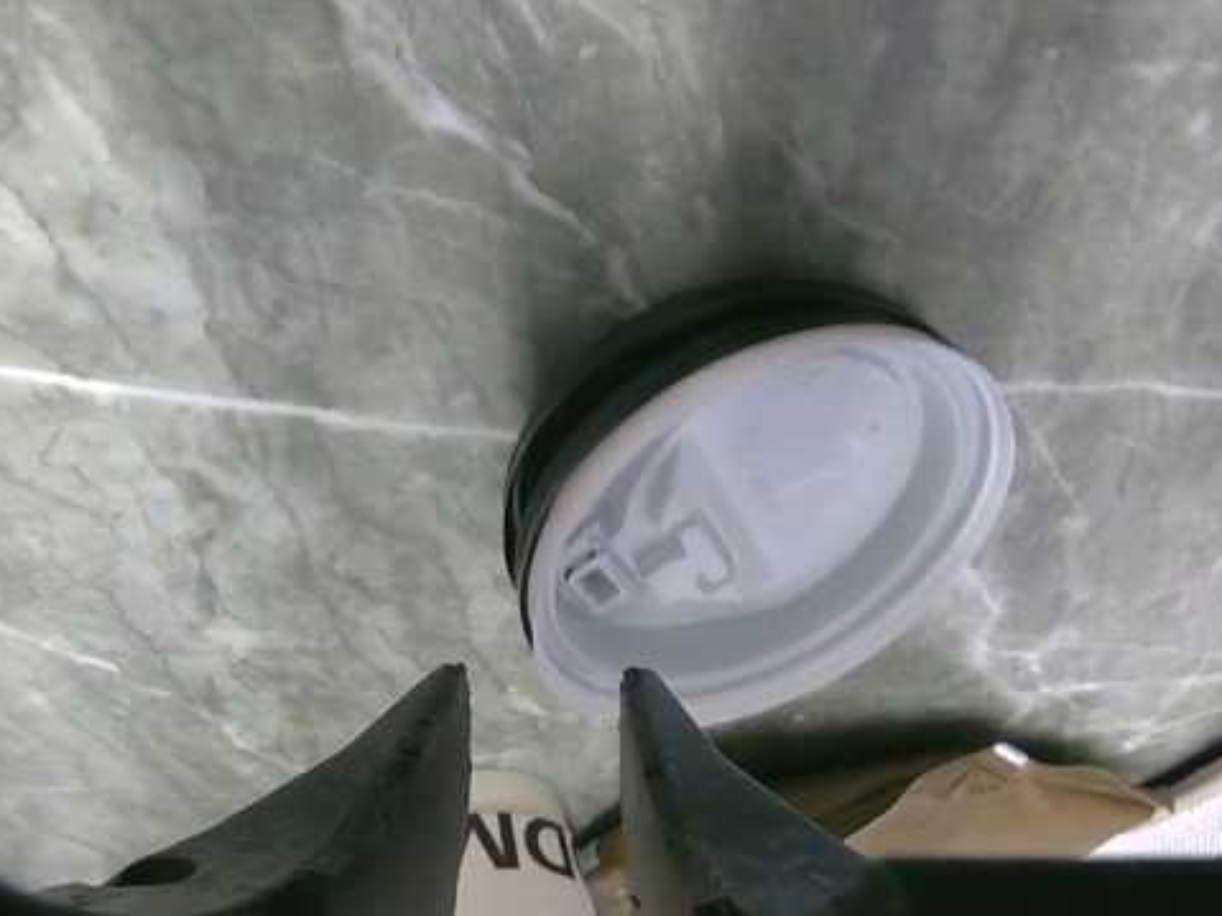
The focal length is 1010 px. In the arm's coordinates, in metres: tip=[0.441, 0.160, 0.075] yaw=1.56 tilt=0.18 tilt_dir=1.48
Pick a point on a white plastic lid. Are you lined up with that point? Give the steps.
White plastic lid: pixel (776, 516)
Spot straight below the gripper: (515, 536)
Error right in the image ≈ 0.050 m
Error up in the image ≈ -0.015 m
Image right, in the arm's axes = (cos(yaw), sin(yaw)) = (cos(1.56), sin(1.56)) = (0.011, 1.000)
Image up, in the arm's axes = (-sin(yaw), cos(yaw)) = (-1.000, 0.011)
Move = error right · image right + error up · image up = 0.050 · (0.011, 1.000) + (-0.015) · (-1.000, 0.011) = (0.016, 0.050) m
Goal = tip + move = (0.441, 0.160) + (0.016, 0.050) = (0.457, 0.210) m
Distance to move = √(0.016² + 0.050²) = 0.052 m
Lined up (within 0.02 m)? 0.052 ≥ 0.02, so no
